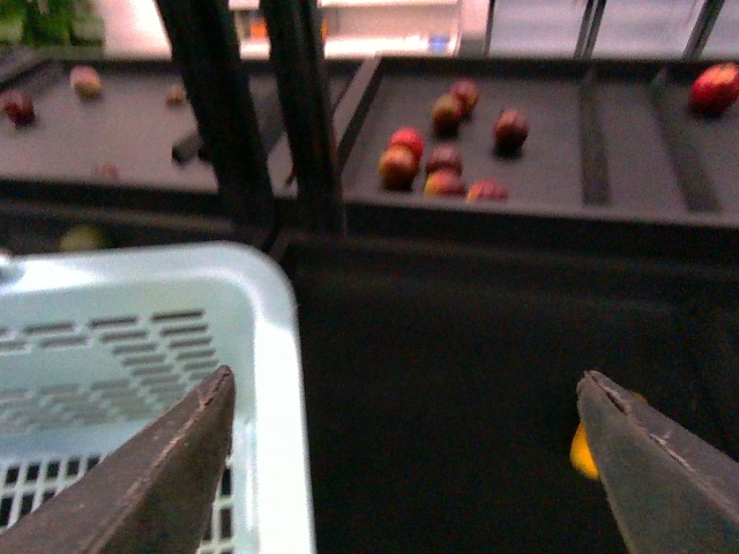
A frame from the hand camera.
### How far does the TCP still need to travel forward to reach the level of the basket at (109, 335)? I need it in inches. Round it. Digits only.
5

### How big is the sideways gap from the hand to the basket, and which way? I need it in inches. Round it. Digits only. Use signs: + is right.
-6

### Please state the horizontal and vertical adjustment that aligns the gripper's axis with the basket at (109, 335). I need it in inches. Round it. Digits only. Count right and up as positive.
(-6, -3)

